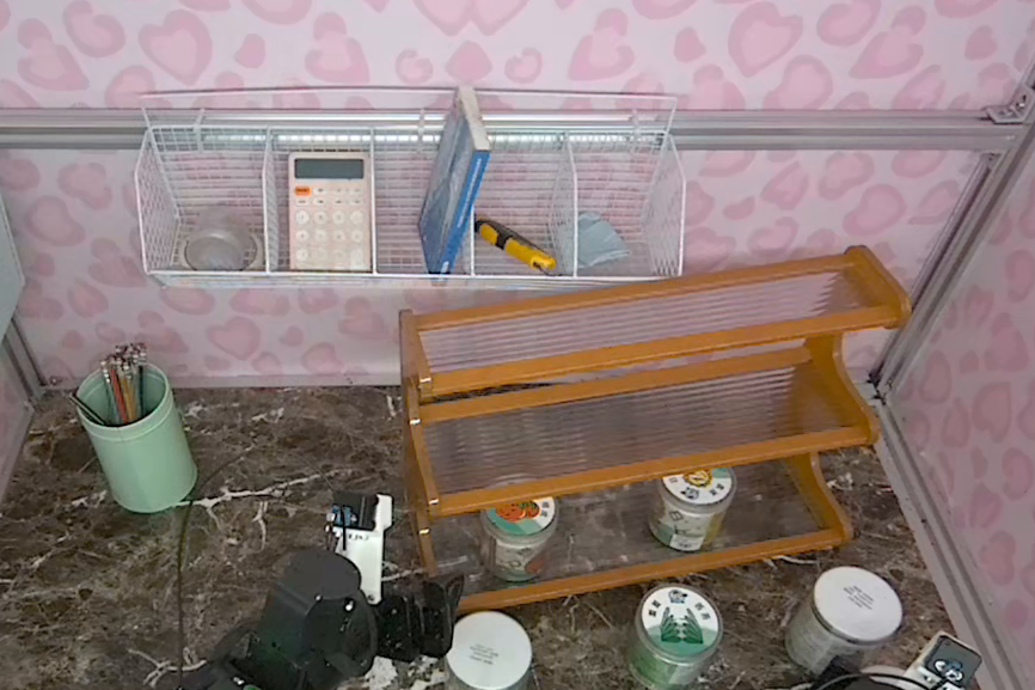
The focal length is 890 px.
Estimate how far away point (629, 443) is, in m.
1.124
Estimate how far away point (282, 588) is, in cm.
63.6
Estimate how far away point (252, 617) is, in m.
1.002
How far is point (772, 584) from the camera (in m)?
1.027
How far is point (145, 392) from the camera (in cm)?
104.4
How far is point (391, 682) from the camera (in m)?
0.951
